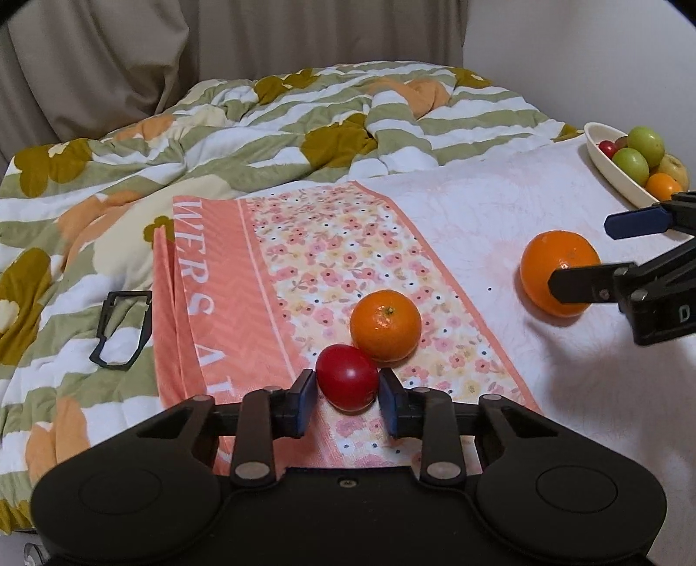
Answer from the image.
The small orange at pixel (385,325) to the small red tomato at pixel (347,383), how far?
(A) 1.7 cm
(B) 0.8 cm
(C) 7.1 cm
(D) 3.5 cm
D
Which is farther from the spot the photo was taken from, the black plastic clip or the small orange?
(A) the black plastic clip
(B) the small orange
A
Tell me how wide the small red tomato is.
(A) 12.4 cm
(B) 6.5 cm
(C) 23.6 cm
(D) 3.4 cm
D
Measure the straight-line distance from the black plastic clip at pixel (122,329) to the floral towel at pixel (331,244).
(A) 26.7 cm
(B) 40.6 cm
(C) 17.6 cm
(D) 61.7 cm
B
